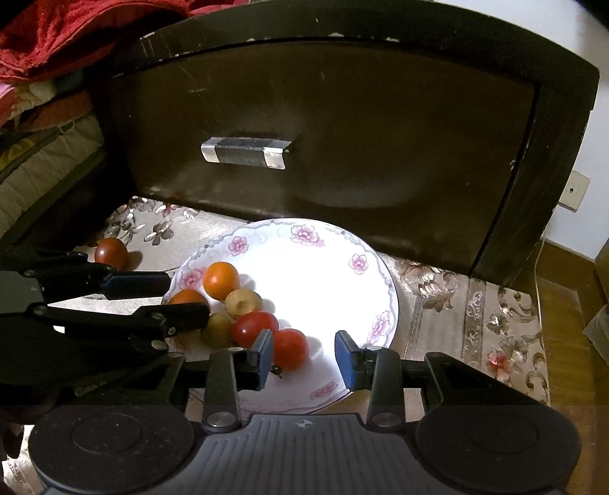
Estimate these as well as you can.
Is pixel [416, 344] further back in the scene than the white floral plate at pixel [327, 266]? (Y/N)
Answer: N
the depth at pixel [461, 276] in cm?
Answer: 23.2 cm
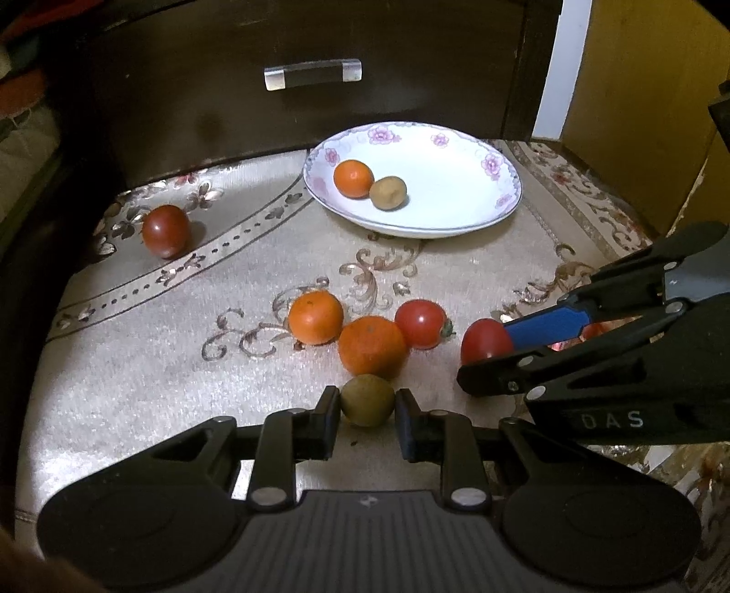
Is the small green fruit at pixel [367, 400] further back in the scene than pixel [143, 73]? (Y/N)
Answer: N
the depth at pixel [536, 300] in cm?
Answer: 21.3 cm
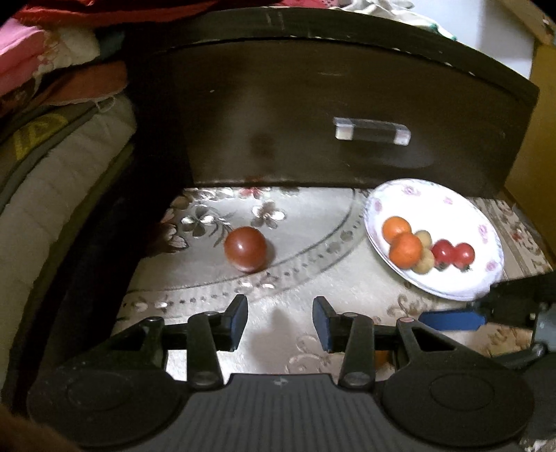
Is pixel [212, 260] further back in the scene than pixel [68, 316]? (Y/N)
Answer: Y
the depth at the dark red tomato at pixel [246, 249] in cm?
Answer: 22.7 cm
